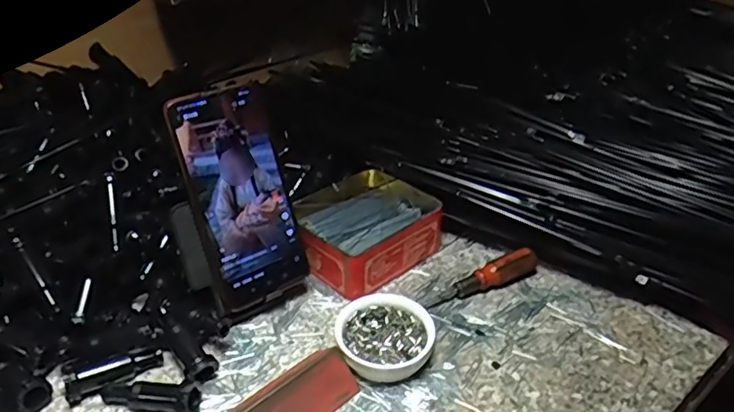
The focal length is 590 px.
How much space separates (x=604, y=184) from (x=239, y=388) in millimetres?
332

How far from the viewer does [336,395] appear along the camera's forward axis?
1.346 ft

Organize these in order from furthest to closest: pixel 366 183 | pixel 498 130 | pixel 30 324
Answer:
1. pixel 366 183
2. pixel 498 130
3. pixel 30 324

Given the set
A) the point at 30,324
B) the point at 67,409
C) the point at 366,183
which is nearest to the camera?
the point at 67,409

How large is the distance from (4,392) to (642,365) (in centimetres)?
45.5

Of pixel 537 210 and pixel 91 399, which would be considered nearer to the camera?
pixel 91 399

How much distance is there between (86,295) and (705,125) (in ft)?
1.640

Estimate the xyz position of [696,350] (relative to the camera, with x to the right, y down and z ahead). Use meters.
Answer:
(0.257, 0.113, 0.460)

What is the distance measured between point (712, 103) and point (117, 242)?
0.499 meters

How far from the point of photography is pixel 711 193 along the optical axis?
45.8cm

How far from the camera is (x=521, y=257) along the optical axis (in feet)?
1.704

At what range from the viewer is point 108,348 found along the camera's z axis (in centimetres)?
42.1

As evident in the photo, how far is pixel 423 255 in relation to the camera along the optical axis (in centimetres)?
55.0

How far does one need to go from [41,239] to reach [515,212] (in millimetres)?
392

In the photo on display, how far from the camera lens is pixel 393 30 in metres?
0.762

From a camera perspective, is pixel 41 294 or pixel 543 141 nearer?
pixel 41 294

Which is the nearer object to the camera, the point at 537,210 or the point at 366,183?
the point at 537,210

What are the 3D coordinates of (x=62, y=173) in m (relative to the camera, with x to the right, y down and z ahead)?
(-0.267, -0.028, 0.515)

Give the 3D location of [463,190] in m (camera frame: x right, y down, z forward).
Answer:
(0.087, -0.014, 0.533)

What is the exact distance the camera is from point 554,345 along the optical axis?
1.511ft

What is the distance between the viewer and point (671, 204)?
464 mm

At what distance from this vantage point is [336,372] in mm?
416
